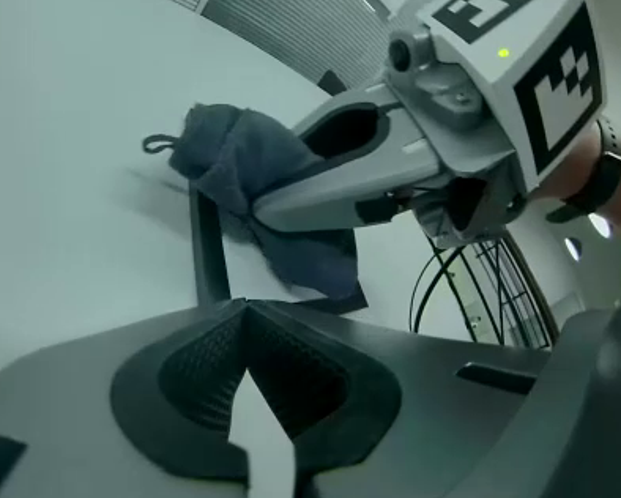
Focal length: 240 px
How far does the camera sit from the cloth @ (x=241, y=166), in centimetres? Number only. 11.3
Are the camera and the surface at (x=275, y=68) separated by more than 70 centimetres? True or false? False.
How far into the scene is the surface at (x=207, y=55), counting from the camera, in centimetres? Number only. 28.2
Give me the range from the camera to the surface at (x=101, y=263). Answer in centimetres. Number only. 9.1
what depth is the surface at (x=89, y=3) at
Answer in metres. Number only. 0.129
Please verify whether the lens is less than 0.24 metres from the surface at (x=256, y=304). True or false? True.
